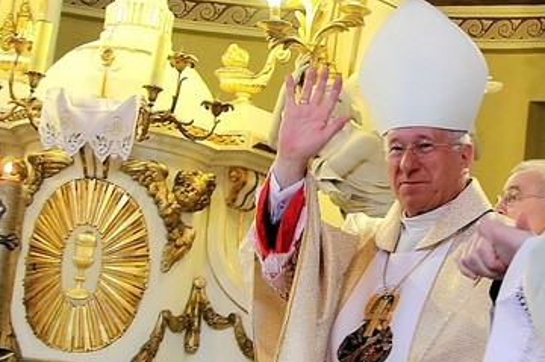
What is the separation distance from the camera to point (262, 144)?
224 inches

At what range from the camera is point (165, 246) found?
17.8 ft

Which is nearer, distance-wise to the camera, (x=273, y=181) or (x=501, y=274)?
(x=501, y=274)

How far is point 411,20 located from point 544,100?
26.0 ft

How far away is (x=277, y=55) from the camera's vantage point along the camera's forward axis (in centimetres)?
593

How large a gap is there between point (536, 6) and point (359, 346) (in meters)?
8.64

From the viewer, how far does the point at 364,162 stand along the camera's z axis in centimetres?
544

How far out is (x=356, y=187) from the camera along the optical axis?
546 cm

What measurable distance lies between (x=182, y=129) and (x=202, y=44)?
21.3ft

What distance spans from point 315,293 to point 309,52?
2.41 meters

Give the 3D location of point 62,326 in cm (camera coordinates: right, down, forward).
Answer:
(-75, 52, 525)

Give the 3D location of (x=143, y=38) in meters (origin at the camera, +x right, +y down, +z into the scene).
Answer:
(-0.53, -0.59, 6.04)

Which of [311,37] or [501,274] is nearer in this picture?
[501,274]

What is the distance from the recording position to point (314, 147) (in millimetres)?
3110

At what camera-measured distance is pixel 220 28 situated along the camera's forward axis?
1195cm

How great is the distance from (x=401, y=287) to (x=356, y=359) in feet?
0.69

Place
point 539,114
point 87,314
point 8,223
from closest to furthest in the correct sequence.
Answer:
1. point 8,223
2. point 87,314
3. point 539,114

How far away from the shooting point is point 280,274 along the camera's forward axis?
11.0 feet

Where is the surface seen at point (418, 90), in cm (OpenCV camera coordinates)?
(35, -22, 345)

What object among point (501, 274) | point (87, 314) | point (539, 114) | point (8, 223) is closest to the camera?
point (501, 274)

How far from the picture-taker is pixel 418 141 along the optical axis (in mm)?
3421

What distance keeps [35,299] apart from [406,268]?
2.18 meters

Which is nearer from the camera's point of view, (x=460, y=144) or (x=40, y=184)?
(x=460, y=144)
